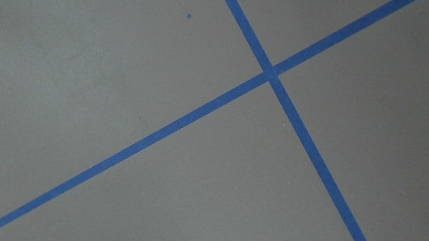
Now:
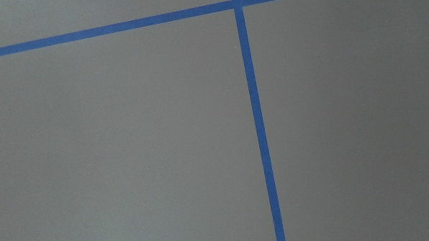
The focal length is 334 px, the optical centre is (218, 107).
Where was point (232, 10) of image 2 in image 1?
[268, 83]
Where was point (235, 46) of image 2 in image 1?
[284, 122]
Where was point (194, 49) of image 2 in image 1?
[238, 139]
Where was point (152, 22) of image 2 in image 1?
[185, 122]
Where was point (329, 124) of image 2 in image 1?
out of view
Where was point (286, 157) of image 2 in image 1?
[390, 239]
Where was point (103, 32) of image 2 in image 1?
[139, 147]
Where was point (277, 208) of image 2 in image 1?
out of view
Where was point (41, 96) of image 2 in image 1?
[99, 229]
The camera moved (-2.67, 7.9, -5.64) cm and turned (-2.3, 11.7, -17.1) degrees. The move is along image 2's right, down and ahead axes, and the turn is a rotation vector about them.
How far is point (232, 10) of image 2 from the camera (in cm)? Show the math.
Same point in image 1: (268, 83)
Lens distortion: small
Corrected for the turn = (268, 83) rotated by (2.3, -11.7, 17.1) degrees = (207, 76)
Shift in y = 76 - 10 = 66 px
Pixels from centre = 76 - 107 = -31 px
Depth = (focal length · move down - pixels from centre · move ahead) / shift = (334 · 7.9 - (-31) · (-5.64)) / 66 = (2638.6 - 174.84) / 66 = 2463.76 / 66 = 37.3 cm
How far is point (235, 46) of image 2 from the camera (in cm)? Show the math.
Same point in image 1: (284, 122)
Lens distortion: small
Corrected for the turn = (284, 122) rotated by (2.3, -11.7, 17.1) degrees = (211, 117)
Shift in y = 117 - 46 = 71 px
Pixels from centre = 117 - 107 = 10 px
Depth = (focal length · move down - pixels from centre · move ahead) / shift = (334 · 7.9 - 10 · (-5.64)) / 71 = (2638.6 - (-56.4)) / 71 = 2695 / 71 = 38.0 cm
